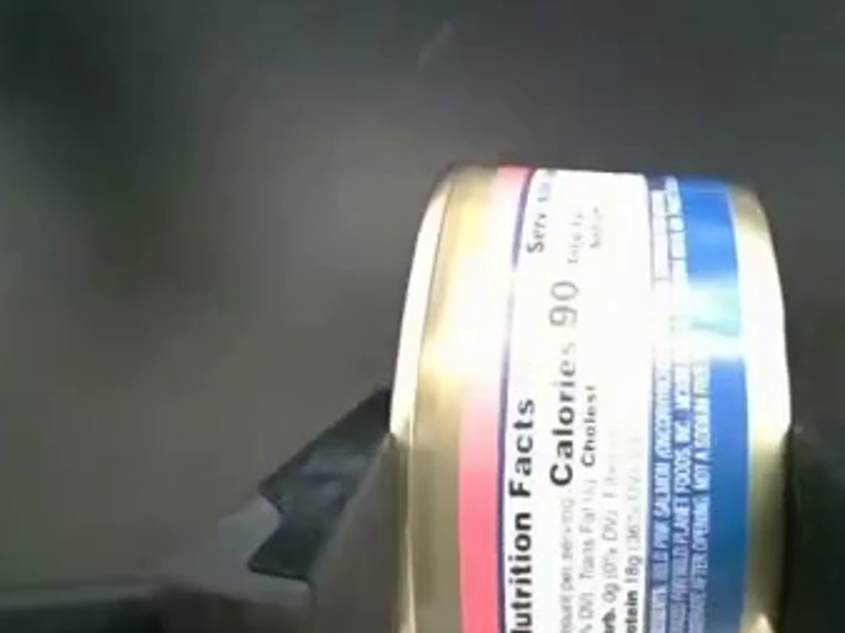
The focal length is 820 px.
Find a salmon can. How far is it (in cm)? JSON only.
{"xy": [593, 394], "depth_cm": 9.1}
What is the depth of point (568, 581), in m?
0.090
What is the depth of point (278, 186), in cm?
21.3
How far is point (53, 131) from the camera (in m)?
0.219
